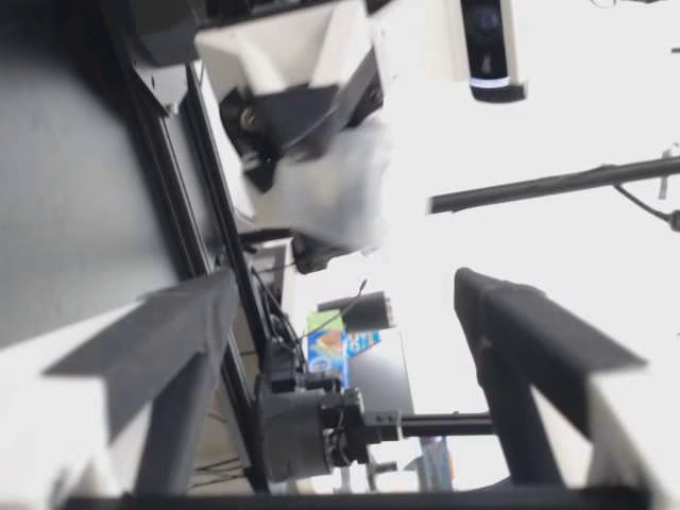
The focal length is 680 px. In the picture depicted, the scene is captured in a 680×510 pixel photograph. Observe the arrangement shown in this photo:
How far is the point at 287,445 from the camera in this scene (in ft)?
2.349

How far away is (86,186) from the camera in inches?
17.59

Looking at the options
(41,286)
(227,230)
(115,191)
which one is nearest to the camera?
(41,286)

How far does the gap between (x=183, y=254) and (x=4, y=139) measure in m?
0.278

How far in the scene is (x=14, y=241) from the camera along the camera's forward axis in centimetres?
34.7

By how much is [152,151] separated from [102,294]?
0.586 feet

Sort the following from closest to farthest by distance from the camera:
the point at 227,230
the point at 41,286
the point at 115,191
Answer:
the point at 41,286
the point at 115,191
the point at 227,230

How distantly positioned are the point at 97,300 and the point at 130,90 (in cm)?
18.9

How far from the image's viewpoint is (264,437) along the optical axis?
0.717 m

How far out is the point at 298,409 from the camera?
72.7 centimetres

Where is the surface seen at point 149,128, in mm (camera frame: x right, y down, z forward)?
(-178, -104, 570)

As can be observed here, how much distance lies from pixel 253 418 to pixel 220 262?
0.580 ft

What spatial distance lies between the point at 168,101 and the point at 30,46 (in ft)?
0.554

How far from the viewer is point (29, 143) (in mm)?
380

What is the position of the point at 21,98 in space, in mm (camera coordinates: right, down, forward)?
(-191, -86, 381)

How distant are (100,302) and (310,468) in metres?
0.361

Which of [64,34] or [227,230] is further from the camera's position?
[227,230]

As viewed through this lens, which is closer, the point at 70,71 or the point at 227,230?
the point at 70,71

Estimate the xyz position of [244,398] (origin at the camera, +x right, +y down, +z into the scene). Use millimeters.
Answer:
(-126, 160, 735)

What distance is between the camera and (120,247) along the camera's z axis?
48.6 centimetres

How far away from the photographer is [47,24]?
16.88 inches

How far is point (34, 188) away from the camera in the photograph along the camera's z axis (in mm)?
377
